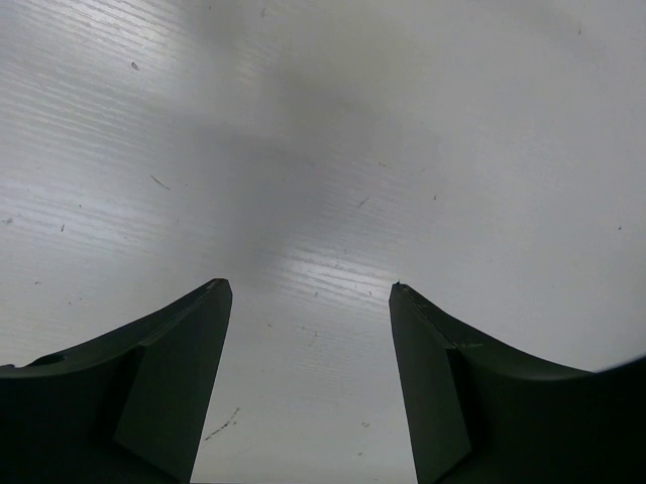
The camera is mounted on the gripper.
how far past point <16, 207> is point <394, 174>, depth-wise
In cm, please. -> 5cm
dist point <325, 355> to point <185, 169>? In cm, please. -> 17cm
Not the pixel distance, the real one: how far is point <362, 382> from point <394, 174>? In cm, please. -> 17cm
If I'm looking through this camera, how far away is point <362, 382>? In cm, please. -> 32cm
